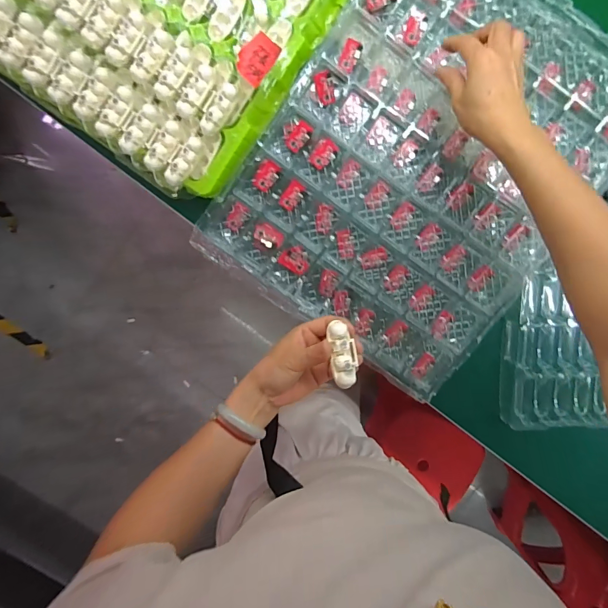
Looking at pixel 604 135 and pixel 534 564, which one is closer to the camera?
pixel 604 135

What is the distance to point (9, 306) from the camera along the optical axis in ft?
4.555

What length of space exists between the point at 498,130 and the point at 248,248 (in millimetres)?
322

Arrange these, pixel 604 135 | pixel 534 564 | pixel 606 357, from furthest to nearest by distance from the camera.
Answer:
pixel 534 564, pixel 604 135, pixel 606 357

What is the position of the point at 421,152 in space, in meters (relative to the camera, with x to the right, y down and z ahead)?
(0.152, -0.195, 0.435)

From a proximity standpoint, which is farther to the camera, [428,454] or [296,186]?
[428,454]

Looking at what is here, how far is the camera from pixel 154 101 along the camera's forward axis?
17.24 inches

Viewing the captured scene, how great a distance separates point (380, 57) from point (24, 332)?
1.515m

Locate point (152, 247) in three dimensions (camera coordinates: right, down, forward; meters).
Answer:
(-0.521, -0.208, 1.343)

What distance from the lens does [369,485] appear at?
357 mm

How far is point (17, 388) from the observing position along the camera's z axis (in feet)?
4.626

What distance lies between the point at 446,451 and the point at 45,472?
4.475 ft

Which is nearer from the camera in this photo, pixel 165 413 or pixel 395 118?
pixel 395 118

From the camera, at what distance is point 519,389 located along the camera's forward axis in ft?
1.660

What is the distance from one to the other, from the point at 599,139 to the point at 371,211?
29.1 centimetres

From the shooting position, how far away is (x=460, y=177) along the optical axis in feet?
1.410

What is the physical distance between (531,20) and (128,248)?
4.318 ft

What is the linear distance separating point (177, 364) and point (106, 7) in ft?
3.924

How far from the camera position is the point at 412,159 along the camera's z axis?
0.440 meters

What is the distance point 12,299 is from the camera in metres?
1.383

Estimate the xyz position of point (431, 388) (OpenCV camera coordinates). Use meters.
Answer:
(0.175, 0.113, 0.479)

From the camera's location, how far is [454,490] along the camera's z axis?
911mm

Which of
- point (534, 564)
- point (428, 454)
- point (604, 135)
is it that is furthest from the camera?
point (534, 564)
